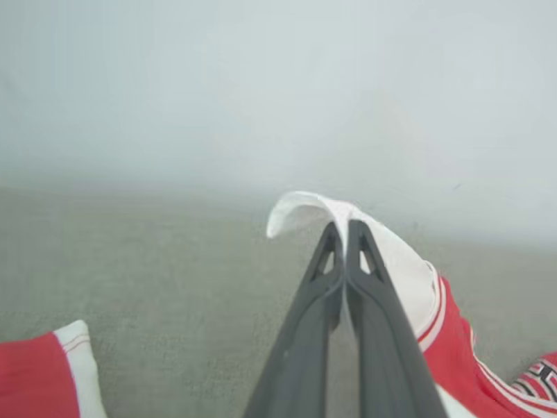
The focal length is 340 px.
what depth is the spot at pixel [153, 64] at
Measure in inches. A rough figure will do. ~15in
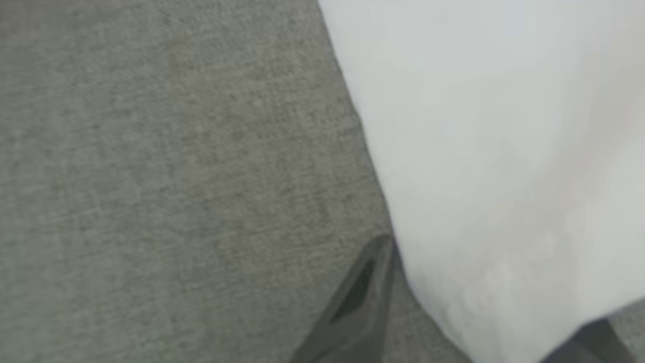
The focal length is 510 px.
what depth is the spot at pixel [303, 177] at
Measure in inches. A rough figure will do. ~4in
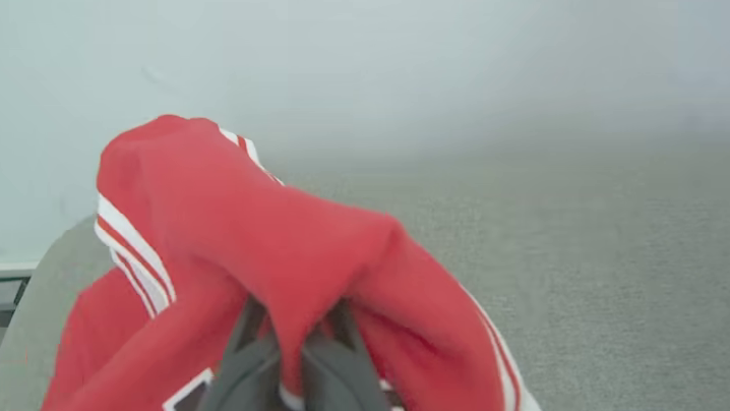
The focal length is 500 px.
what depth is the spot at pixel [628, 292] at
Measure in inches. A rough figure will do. ~12in
